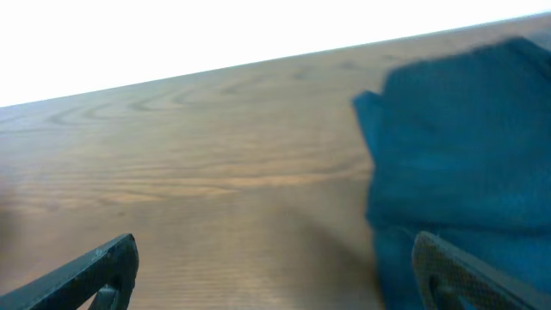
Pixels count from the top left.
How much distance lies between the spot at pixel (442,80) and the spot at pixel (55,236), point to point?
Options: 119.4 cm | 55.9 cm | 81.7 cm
55.9 cm
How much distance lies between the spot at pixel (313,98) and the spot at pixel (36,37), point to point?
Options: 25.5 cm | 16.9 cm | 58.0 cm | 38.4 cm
58.0 cm
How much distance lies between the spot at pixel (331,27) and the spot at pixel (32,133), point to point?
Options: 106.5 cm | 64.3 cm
64.3 cm
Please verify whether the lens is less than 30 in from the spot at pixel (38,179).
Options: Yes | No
Yes
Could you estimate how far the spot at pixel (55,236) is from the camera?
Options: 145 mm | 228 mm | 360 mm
360 mm
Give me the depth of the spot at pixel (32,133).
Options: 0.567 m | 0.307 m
0.567 m
